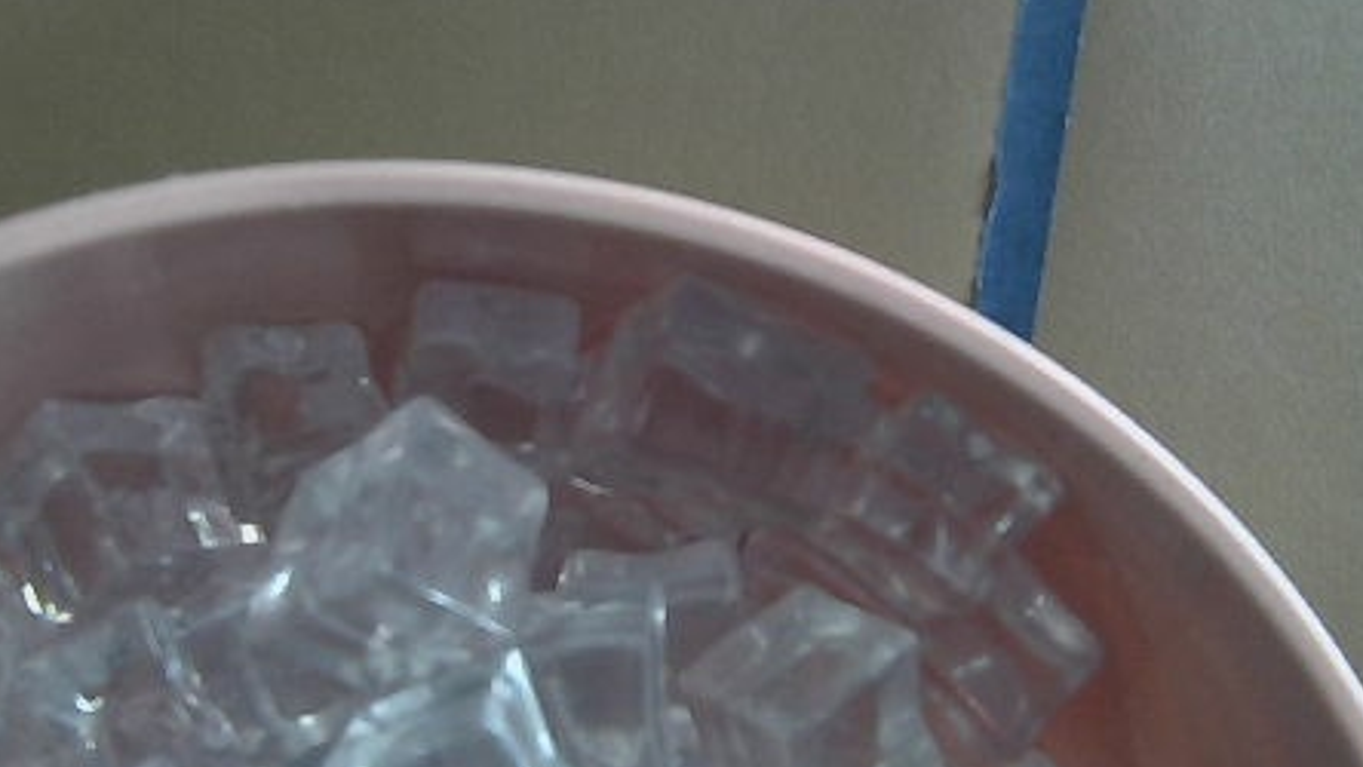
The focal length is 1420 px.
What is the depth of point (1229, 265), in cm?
22.0
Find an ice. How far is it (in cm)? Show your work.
Pixel: (290, 391)
Opposite edges: (213, 437), (377, 385)
Apparent size = √((377 - 213)² + (437 - 385)²) = 172 px
Physical size ≈ 2.1 cm
Distance from the camera = focal length · physical size / apparent size = 1420 · 2.1 / 172 = 17.3 cm
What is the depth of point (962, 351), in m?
0.12
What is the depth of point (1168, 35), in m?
0.21
